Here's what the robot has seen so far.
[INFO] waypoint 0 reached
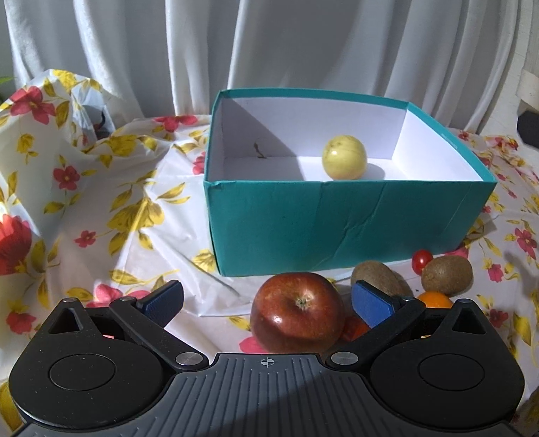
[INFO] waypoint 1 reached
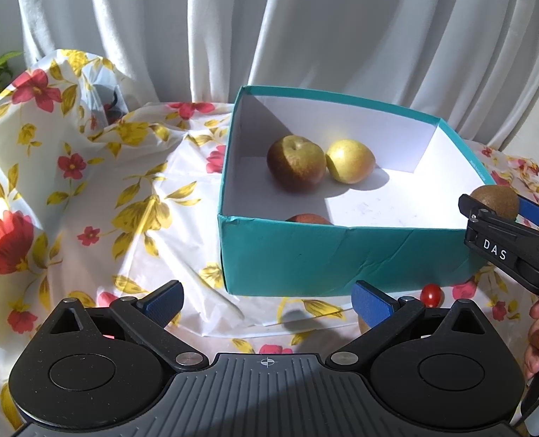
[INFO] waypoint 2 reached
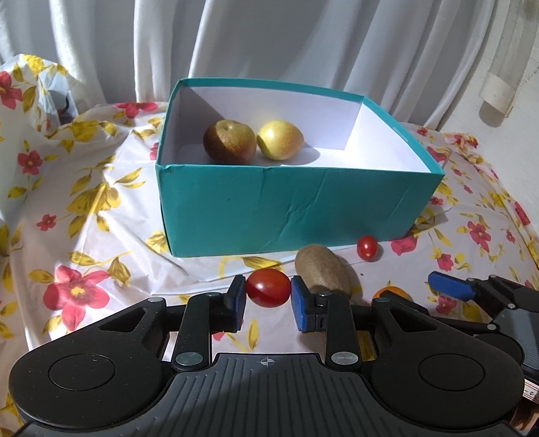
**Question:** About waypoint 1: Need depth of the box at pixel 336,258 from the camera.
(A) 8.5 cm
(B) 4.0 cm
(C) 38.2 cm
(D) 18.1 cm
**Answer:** D

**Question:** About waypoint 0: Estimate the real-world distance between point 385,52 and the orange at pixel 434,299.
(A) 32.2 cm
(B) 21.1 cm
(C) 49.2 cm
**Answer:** C

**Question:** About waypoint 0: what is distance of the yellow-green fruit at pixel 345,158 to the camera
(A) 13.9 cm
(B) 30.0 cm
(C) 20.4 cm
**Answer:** B

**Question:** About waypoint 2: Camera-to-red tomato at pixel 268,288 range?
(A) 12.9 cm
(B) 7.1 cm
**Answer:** A

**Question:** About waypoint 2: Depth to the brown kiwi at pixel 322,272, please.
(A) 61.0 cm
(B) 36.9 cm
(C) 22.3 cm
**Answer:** C

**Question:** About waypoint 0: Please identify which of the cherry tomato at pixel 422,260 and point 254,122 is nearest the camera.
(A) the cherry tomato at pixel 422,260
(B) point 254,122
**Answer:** A

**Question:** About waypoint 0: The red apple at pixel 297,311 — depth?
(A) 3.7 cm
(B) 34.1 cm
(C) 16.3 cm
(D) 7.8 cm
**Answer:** C

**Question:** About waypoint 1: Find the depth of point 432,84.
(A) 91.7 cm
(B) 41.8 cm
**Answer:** B

